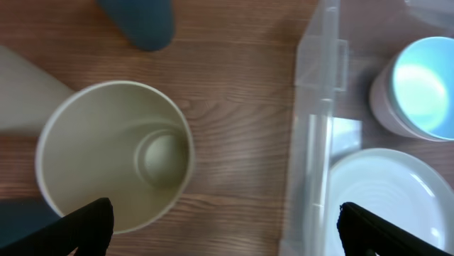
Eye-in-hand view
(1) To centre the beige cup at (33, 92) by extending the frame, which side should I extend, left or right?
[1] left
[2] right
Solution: 1
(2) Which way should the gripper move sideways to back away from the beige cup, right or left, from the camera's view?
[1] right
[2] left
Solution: 1
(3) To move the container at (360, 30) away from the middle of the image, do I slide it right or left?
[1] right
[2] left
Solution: 1
